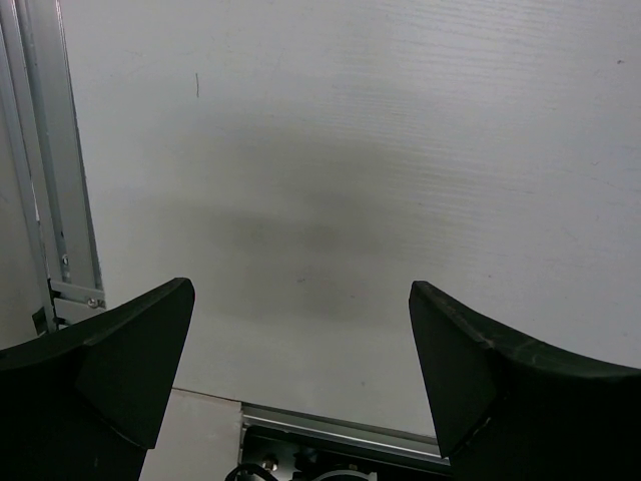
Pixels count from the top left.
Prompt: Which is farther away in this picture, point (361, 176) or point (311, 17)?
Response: Point (361, 176), I'd say.

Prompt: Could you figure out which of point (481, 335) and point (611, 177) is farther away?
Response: The more distant is point (611, 177).

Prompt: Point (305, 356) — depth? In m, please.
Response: Approximately 0.309 m.

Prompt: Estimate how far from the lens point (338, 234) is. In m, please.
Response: Point (338, 234) sits about 0.259 m away.

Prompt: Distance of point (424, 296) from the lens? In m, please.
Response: That's 0.128 m.

